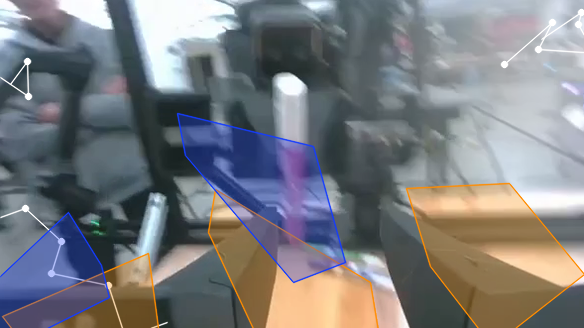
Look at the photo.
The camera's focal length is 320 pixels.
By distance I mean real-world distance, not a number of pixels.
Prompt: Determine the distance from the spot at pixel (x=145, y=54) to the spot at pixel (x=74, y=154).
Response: My estimate is 29.6 cm.

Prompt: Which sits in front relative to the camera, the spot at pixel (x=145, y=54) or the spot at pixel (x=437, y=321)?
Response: The nearer one is the spot at pixel (x=437, y=321).

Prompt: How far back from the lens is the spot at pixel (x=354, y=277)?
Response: That's 45.8 cm.

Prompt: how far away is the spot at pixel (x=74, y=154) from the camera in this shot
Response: It's about 66.2 cm away.

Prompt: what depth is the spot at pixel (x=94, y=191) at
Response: 70.2 cm from the camera.

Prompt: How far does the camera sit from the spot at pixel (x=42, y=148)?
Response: Looks like 66.2 cm.

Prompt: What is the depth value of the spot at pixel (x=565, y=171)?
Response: Depth: 252.0 cm.

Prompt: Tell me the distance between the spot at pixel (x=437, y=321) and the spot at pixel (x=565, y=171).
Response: approx 327.2 cm

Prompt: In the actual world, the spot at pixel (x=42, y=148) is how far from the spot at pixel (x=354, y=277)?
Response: Just about 66.1 cm.

